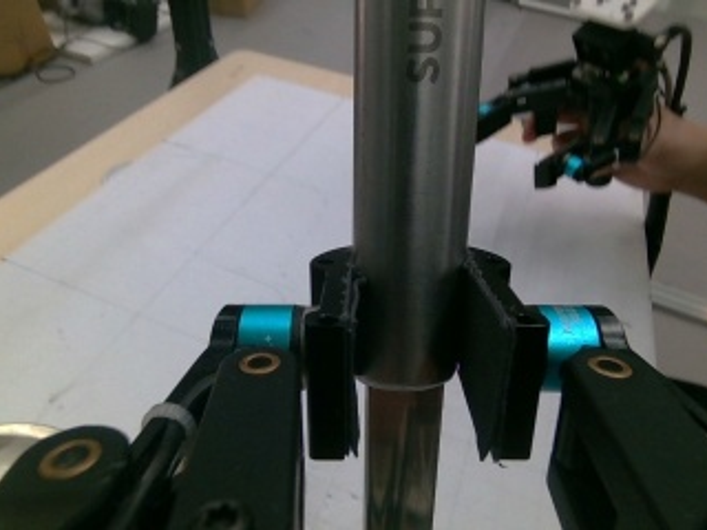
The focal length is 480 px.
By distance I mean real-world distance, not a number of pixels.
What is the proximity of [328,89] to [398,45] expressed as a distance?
0.622 metres

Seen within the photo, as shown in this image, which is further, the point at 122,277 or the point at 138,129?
the point at 138,129

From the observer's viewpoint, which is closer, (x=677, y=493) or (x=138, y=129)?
(x=677, y=493)

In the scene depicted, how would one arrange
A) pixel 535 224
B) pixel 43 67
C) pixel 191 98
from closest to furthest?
pixel 535 224, pixel 191 98, pixel 43 67

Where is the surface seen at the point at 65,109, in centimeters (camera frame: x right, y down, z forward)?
(-104.9, -56.8, 173.4)

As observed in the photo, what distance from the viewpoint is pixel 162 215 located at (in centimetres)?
43.5

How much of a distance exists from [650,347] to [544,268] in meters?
0.104

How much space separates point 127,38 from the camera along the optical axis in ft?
7.025

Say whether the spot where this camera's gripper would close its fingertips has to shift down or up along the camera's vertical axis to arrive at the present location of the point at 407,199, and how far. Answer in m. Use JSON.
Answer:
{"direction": "up", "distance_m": 0.018}

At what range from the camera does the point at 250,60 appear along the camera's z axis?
713mm

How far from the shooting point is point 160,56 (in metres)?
2.119

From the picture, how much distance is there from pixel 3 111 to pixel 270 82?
5.156ft

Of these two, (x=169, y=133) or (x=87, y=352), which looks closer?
(x=87, y=352)

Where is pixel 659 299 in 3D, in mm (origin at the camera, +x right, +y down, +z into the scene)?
(854, 96, 1320)

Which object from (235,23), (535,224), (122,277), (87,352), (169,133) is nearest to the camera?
(87,352)

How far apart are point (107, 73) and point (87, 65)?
0.420ft

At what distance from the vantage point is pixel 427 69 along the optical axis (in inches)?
3.13

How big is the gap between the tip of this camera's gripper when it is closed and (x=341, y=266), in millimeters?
26

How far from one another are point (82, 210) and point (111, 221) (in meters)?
0.033

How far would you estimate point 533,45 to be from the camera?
2665 millimetres

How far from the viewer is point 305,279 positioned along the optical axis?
1.294 ft

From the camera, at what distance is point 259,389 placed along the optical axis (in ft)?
0.206

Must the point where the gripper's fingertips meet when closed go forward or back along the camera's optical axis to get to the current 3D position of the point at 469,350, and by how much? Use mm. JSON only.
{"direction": "back", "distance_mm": 28}

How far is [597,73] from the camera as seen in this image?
14.24 inches

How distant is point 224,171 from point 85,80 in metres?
1.816

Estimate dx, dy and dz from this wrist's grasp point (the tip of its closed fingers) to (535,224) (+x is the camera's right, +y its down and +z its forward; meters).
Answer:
(0.171, -0.047, 0.362)

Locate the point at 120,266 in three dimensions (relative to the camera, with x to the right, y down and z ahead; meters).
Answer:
(-0.188, 0.001, 0.387)
